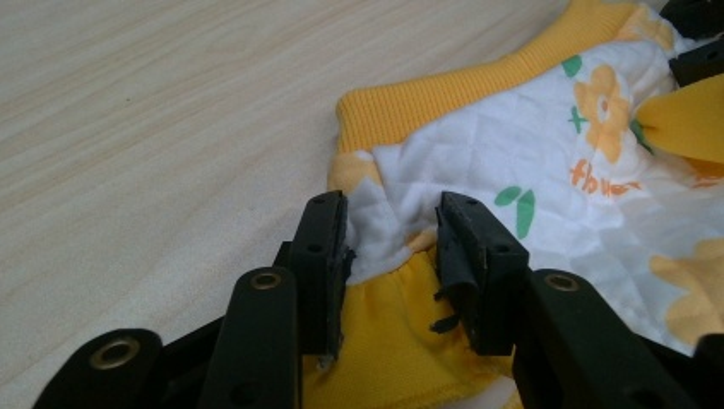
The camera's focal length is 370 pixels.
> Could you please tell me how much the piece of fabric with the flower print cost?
Sorry, the photo can't show its price.
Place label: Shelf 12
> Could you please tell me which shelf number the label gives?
Shelf 12
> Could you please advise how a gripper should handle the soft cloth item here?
Grip it gently and avoid snagging it.
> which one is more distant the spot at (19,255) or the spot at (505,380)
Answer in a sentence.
Comparing how far the spot at (19,255) and the spot at (505,380) are from the camera, the farther is the spot at (19,255).
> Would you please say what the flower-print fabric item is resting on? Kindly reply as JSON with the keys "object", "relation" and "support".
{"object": "flower-print fabric item", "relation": "on", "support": "light wood-grain surface"}
